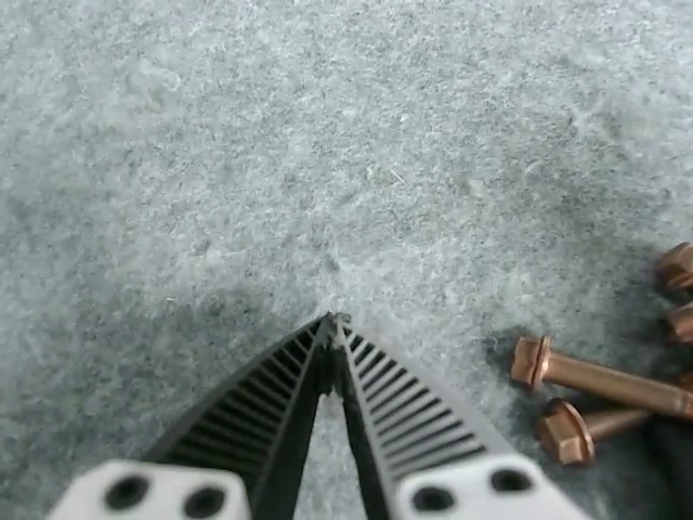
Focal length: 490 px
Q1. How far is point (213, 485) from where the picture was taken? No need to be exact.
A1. 0.07 m

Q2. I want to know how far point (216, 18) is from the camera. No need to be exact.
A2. 0.22 m

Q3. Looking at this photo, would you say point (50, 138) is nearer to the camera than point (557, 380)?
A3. no

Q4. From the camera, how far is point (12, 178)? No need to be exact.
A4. 0.19 m

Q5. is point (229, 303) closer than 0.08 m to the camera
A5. no

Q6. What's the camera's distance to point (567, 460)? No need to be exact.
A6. 0.14 m

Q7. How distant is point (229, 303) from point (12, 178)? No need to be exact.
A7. 0.10 m

